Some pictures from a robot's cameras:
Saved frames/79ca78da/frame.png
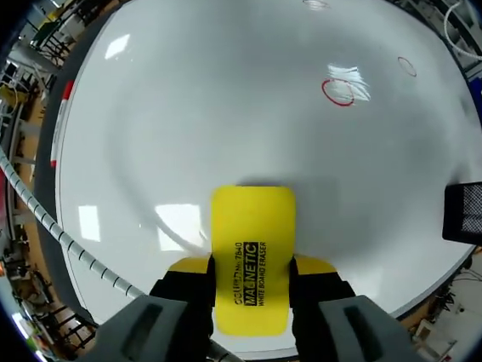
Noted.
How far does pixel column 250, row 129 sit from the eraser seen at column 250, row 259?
about 9.1 centimetres
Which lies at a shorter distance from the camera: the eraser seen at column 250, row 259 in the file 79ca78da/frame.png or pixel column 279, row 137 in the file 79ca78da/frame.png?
the eraser seen at column 250, row 259 in the file 79ca78da/frame.png
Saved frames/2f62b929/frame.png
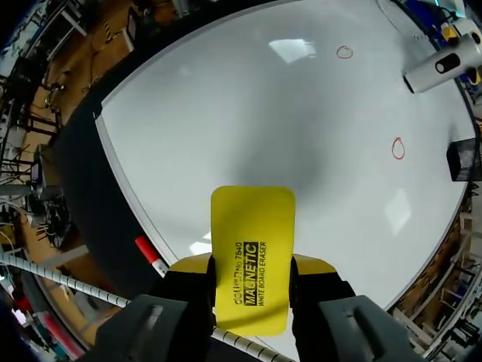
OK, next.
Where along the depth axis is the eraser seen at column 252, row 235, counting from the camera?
about 9.7 centimetres
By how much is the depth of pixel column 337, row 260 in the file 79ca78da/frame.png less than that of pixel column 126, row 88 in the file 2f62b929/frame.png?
8.2 centimetres
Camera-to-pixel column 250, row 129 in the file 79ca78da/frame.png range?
about 13.1 centimetres
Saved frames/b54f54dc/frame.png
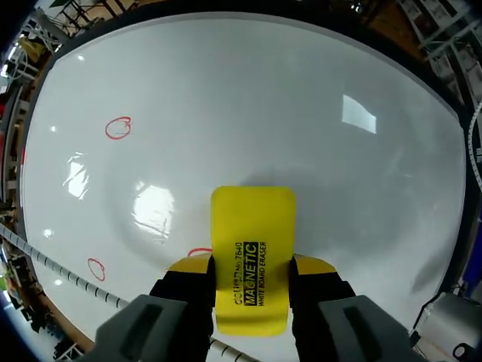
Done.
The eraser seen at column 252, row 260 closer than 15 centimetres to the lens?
yes
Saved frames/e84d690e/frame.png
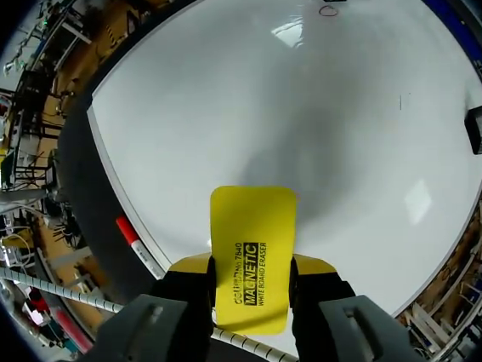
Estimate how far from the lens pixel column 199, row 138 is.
about 17.0 centimetres
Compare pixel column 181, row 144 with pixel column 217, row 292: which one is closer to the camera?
pixel column 217, row 292
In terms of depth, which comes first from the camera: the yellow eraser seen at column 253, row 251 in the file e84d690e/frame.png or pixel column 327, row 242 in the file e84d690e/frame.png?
the yellow eraser seen at column 253, row 251 in the file e84d690e/frame.png
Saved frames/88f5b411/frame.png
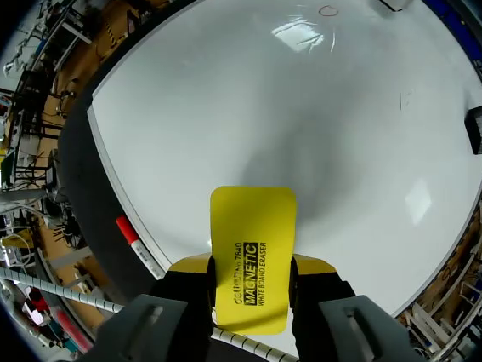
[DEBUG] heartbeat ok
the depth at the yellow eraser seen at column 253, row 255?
about 9.0 centimetres
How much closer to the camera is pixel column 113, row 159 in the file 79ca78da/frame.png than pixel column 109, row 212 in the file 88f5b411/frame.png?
5.7 centimetres
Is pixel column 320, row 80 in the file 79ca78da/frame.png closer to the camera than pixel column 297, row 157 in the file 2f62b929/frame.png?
yes
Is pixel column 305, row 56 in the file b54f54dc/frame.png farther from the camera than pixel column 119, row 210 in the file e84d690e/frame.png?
no
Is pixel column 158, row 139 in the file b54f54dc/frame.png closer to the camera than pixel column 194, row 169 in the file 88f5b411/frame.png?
yes
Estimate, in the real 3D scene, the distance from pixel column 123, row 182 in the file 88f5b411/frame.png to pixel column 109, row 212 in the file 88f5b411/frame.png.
about 5.6 centimetres
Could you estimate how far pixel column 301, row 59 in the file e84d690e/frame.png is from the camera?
about 15.2 centimetres
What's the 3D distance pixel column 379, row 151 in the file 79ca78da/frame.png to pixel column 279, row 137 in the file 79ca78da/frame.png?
about 9.4 centimetres
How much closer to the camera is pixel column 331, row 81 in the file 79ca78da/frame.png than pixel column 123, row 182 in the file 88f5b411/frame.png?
5.7 centimetres
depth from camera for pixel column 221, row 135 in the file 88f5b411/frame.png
about 16.7 centimetres
